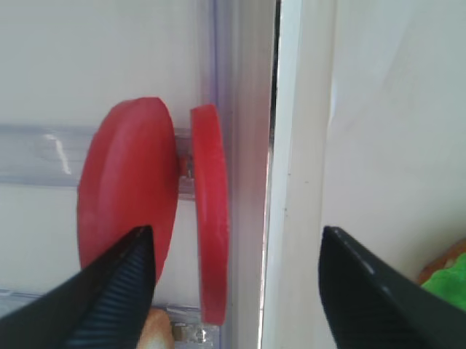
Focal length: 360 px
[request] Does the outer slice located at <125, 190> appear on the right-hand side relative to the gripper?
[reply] Nope.
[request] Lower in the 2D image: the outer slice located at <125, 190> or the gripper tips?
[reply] The gripper tips.
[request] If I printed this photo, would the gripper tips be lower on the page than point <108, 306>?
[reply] Nope.
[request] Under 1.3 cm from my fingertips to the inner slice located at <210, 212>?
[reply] Nope.
